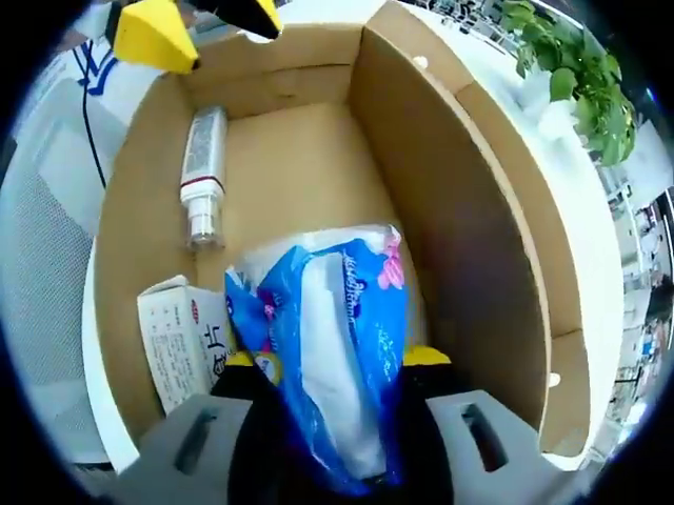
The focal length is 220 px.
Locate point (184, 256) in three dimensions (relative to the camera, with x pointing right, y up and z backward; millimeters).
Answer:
(-97, -5, -116)

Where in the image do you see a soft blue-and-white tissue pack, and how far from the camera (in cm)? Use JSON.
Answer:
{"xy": [339, 316], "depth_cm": 7.5}

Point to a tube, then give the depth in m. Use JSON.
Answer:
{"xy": [200, 175], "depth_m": 0.117}

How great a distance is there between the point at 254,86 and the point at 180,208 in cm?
11.6

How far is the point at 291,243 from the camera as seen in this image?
89 mm

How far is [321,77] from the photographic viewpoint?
148 millimetres

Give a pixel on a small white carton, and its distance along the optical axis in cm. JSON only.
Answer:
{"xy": [183, 337], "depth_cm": 6.2}

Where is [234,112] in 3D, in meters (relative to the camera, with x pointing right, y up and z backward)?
(-0.094, 0.124, -0.157)

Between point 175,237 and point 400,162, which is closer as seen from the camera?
point 175,237

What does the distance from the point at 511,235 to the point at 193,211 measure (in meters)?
0.164

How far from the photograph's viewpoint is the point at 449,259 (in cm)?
10.6

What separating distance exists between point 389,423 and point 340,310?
0.164 feet

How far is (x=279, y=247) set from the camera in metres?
0.090

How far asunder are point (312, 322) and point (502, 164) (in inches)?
8.91

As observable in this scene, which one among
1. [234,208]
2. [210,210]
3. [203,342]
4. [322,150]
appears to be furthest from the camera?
[322,150]

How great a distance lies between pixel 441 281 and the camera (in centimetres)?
11.6

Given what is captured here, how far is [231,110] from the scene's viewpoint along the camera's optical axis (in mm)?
155

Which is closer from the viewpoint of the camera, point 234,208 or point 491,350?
point 491,350

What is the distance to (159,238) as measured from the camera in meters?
0.091

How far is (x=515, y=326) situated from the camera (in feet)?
0.214
